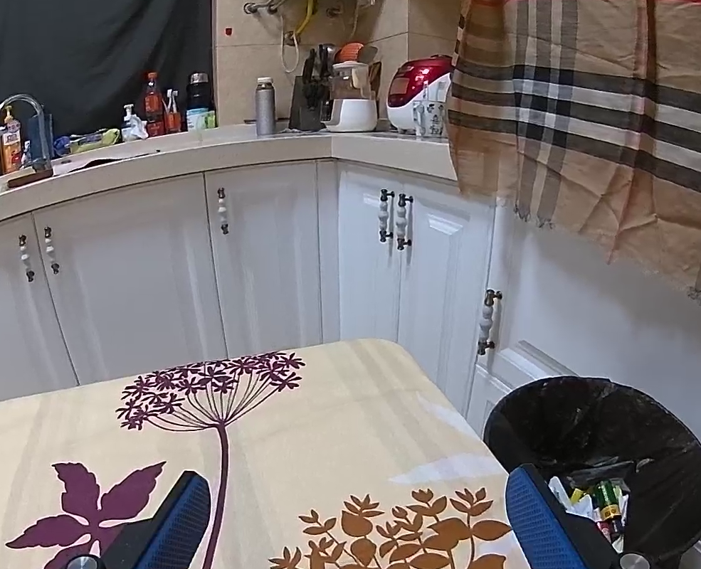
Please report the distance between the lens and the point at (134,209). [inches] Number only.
37.6

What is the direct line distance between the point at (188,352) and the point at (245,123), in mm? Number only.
874

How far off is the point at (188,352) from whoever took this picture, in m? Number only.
1.145

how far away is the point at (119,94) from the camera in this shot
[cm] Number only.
132.9

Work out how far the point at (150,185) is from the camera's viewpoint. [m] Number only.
0.956

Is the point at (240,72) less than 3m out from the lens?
yes

